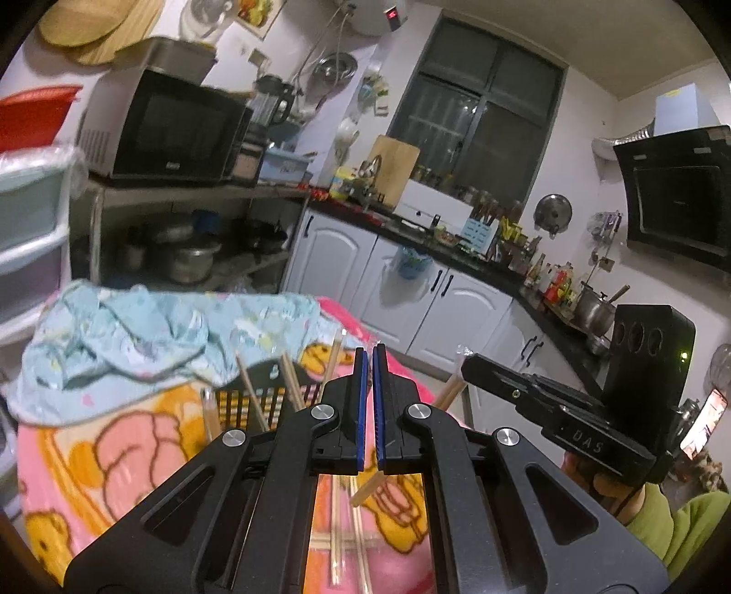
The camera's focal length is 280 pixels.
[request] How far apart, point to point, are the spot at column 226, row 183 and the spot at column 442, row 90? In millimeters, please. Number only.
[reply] 1847
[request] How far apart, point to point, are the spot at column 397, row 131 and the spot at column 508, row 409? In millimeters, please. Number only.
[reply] 1923
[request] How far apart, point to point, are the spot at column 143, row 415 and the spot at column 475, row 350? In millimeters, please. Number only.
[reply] 1571
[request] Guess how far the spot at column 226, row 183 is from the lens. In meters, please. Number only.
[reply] 0.833
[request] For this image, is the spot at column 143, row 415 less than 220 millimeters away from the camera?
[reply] No.
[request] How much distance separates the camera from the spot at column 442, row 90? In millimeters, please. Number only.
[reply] 1732
